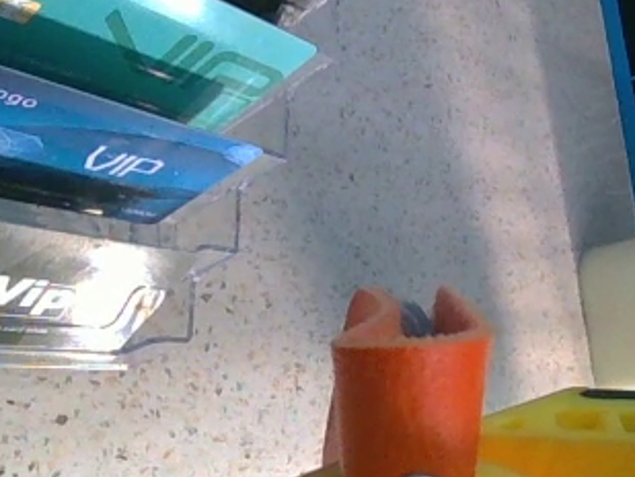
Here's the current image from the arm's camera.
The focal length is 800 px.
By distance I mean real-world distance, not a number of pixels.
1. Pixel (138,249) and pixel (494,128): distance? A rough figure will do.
331 millimetres
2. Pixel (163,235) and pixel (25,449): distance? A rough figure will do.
85 millimetres
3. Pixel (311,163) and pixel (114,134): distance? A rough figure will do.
165 millimetres
